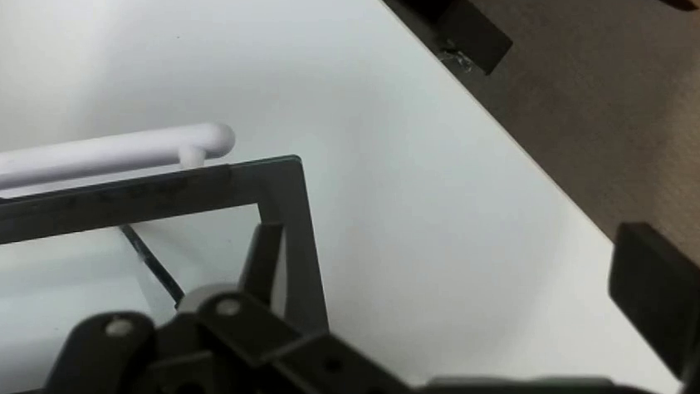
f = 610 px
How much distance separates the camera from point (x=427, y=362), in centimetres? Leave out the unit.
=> 46.2
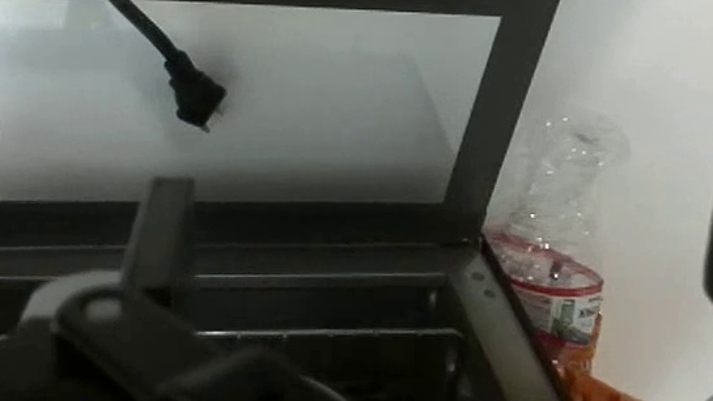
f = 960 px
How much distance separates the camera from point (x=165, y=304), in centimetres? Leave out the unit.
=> 12.6
